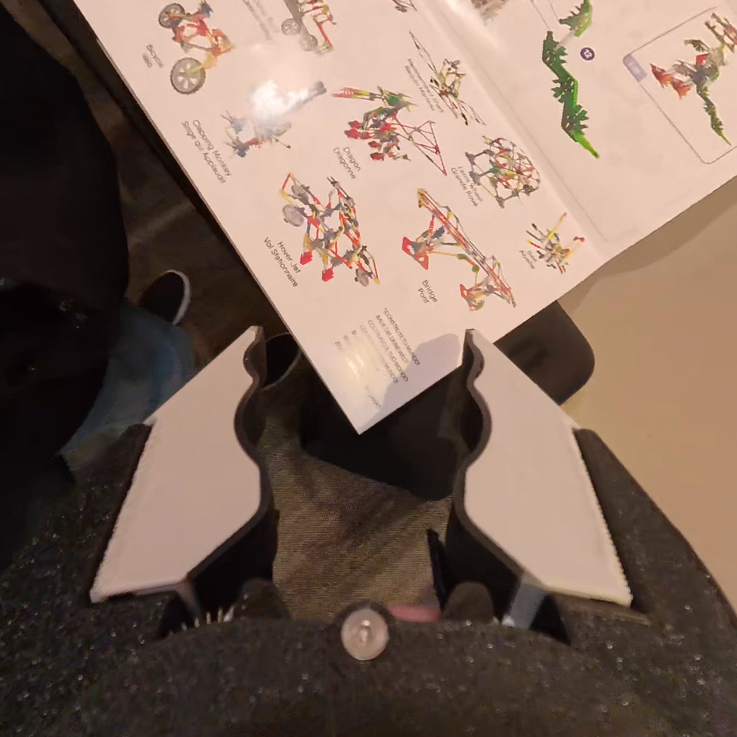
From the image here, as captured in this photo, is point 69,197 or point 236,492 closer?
point 236,492

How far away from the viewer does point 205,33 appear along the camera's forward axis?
0.165 metres

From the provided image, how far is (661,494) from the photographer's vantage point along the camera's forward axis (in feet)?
0.637

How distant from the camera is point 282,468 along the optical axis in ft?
3.513

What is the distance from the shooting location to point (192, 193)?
7.89 inches

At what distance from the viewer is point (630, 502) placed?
0.074 metres

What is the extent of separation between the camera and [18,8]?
3.441ft

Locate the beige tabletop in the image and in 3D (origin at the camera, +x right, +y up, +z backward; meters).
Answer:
[694, 414], at (0.159, -0.023, -0.199)

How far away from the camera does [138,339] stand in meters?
0.424

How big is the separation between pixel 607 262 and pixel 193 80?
20.0 centimetres

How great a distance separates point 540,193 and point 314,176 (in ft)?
0.346

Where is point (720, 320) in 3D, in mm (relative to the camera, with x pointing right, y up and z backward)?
(176, 24, -204)

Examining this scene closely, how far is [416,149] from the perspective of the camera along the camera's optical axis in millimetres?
177

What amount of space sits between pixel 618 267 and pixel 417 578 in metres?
1.100

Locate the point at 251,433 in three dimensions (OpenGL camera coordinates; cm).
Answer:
(-2.7, -1.5, -9.2)

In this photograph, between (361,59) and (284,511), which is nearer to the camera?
(361,59)

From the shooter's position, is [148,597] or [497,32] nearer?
[148,597]

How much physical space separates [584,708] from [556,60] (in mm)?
253
